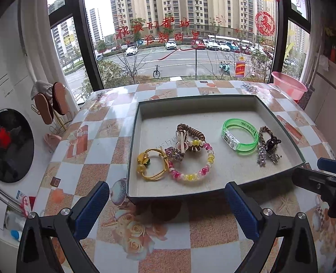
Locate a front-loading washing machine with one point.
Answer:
[8, 145]

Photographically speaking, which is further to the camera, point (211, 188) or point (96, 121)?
point (96, 121)

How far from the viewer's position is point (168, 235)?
5.56 inches

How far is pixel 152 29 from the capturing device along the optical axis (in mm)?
826

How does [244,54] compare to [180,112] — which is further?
[244,54]

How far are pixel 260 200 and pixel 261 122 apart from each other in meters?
0.19

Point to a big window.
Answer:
(187, 33)

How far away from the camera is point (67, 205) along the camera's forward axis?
0.17m

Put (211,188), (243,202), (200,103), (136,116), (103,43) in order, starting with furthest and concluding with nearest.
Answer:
(103,43) → (200,103) → (136,116) → (211,188) → (243,202)

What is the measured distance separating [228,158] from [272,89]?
1.250 feet

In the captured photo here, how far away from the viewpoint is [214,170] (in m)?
0.20

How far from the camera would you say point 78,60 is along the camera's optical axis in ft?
3.05

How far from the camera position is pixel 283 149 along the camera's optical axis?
8.11 inches

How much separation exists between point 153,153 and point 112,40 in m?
1.09

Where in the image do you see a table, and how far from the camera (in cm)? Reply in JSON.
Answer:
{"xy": [93, 145], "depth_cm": 26.1}

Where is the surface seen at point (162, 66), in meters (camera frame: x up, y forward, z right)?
(0.588, 1.071, -0.045)

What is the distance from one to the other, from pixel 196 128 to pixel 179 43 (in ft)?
3.18

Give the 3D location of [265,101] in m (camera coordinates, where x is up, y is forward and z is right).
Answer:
(0.110, 0.333, 0.292)

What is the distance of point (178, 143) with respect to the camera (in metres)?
0.21

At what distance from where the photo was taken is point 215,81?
1.420 feet
